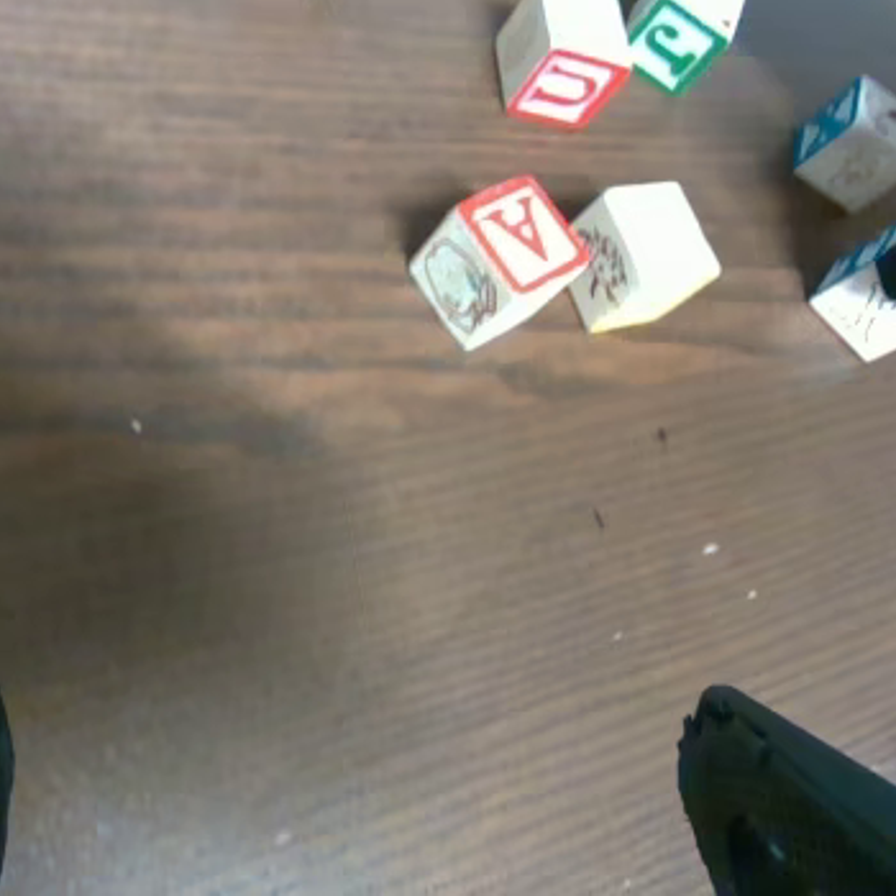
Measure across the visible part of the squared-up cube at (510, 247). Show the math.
Physical size ≈ 4.1 cm
Endpoints: (434, 305), (559, 212)
Apparent size = √((559 - 434)² + (305 - 212)²) = 156 px
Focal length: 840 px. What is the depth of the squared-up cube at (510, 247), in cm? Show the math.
Distance from the camera = focal length × physical size / apparent size = 840 × 4.1 / 156 = 22.1 cm
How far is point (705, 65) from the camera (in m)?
0.294
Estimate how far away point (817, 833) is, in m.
0.069
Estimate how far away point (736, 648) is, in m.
0.231
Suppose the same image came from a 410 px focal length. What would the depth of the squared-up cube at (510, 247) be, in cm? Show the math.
Distance from the camera = focal length × physical size / apparent size = 410 × 4.1 / 156 = 10.8 cm
